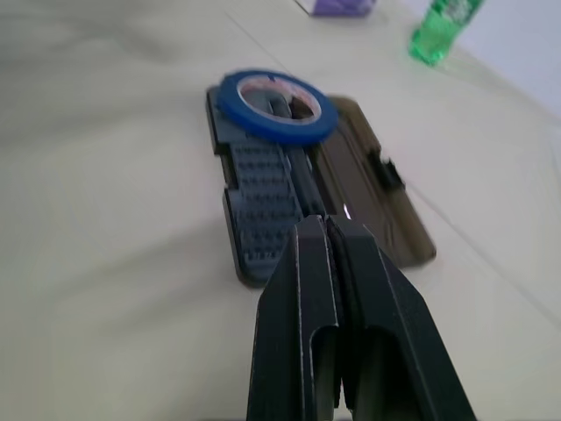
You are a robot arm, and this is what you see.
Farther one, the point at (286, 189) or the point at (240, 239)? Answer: The point at (286, 189)
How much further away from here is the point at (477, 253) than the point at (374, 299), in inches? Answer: Around 10.2 inches
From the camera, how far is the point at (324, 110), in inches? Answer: Around 12.9 inches
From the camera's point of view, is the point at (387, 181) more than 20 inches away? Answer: No
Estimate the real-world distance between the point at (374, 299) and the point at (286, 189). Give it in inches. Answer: Around 8.7 inches
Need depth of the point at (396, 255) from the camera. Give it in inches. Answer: Around 11.2 inches
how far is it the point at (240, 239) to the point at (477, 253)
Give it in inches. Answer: Around 9.0 inches
